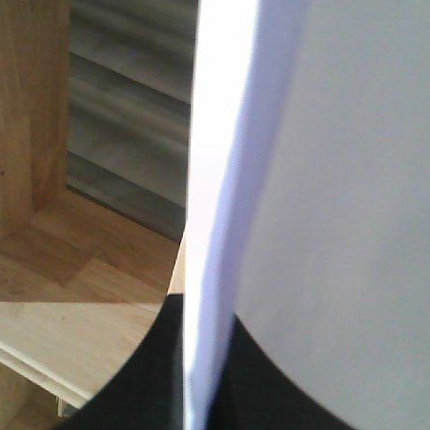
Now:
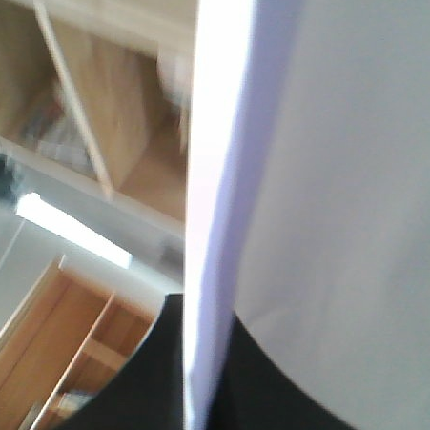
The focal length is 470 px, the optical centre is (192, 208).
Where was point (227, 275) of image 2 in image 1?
moved
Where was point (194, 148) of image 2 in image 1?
moved
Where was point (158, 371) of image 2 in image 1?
on the gripper
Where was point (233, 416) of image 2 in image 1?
on the gripper
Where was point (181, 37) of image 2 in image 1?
[59, 370]
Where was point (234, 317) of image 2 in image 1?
on the gripper
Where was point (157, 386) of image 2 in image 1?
on the gripper
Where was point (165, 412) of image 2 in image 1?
on the gripper
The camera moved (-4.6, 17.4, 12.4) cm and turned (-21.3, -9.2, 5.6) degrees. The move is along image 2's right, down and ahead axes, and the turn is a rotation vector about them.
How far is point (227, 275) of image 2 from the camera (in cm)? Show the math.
Same point in image 1: it moved, so can't triangulate
Depth ≈ 7.9 cm
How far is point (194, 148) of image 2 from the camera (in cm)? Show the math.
Same point in image 1: it moved, so can't triangulate
Depth ≈ 8.5 cm
